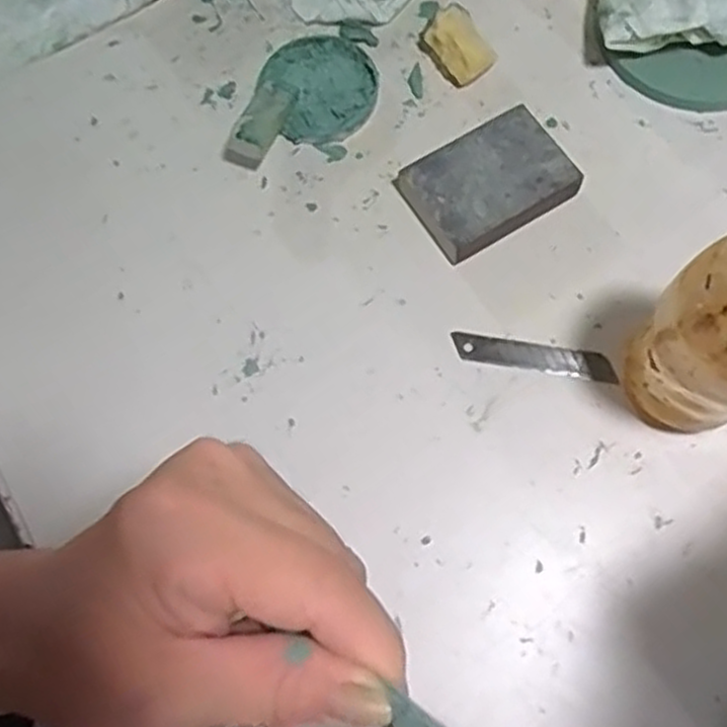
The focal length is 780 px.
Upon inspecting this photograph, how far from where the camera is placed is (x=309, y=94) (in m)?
0.53

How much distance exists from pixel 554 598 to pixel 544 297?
17.8 centimetres

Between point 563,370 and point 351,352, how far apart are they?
0.429ft

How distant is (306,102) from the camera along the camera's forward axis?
0.53 meters

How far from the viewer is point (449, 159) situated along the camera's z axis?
0.49 metres

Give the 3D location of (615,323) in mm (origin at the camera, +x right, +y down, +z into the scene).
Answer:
(157, -25, 480)

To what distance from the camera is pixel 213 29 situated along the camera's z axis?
56.7 centimetres

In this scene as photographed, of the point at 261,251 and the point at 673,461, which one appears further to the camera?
the point at 261,251

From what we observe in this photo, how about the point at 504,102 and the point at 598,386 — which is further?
the point at 504,102

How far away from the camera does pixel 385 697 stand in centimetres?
20.2

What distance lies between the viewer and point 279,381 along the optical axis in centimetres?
48.9

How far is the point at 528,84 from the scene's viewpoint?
0.53m

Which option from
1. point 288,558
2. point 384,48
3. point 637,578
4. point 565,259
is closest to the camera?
point 288,558

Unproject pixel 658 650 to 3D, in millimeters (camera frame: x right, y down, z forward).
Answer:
(160, 155, 430)

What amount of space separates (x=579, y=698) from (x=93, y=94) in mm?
493

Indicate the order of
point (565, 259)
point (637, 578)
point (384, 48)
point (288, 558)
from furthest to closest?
point (384, 48), point (565, 259), point (637, 578), point (288, 558)

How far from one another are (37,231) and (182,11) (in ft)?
0.64

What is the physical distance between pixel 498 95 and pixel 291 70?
0.15m

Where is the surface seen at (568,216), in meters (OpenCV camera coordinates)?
(0.135, -0.097, 0.503)

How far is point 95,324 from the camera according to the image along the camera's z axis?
1.681ft

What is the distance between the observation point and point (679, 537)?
1.457ft

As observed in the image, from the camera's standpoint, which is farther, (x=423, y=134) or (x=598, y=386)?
(x=423, y=134)

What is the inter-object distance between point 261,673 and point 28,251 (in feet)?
1.36
